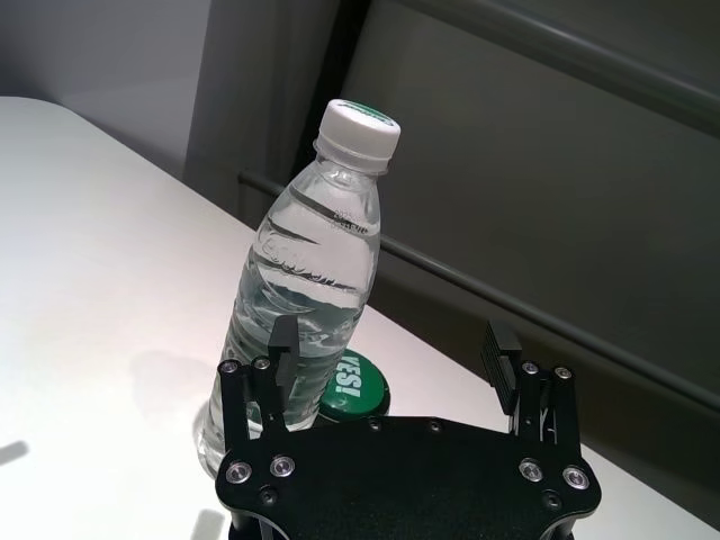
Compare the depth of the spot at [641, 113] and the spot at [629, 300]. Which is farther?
spot at [629, 300]
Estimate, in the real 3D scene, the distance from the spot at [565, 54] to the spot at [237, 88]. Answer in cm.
43.8
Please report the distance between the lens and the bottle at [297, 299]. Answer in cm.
18.3
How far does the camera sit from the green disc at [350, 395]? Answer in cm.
31.1
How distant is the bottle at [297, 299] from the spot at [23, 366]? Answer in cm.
22.0
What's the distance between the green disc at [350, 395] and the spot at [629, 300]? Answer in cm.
73.0
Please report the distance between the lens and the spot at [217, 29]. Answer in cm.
53.0
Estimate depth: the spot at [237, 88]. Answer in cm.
63.4
